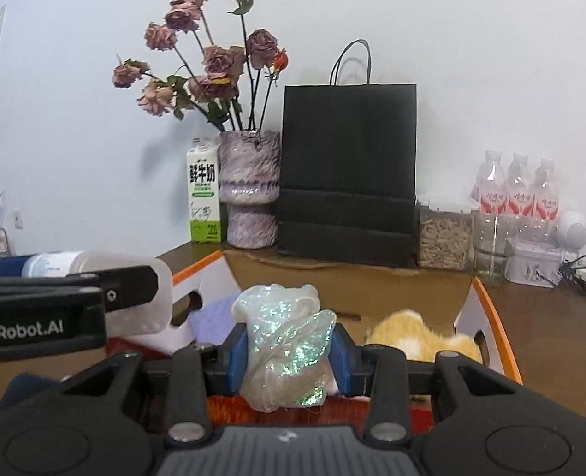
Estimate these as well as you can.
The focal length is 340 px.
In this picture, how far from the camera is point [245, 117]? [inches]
25.9 in.
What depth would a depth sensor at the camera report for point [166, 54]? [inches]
31.2 in.
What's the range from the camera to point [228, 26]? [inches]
28.4 in.
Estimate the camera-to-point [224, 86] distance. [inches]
22.0 in.
